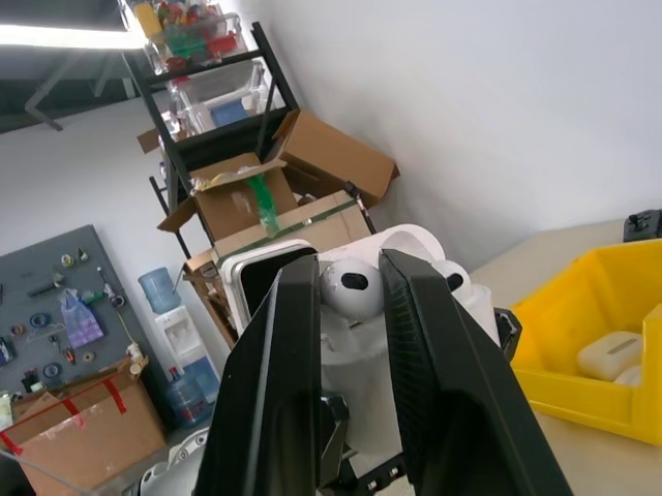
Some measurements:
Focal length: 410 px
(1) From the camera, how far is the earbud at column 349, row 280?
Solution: 96 mm
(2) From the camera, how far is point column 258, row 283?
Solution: 191 mm
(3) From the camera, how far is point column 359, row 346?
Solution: 100 mm
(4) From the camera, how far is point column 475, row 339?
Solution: 65 mm
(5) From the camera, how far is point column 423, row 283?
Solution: 77 mm
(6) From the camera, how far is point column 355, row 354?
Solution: 100 mm
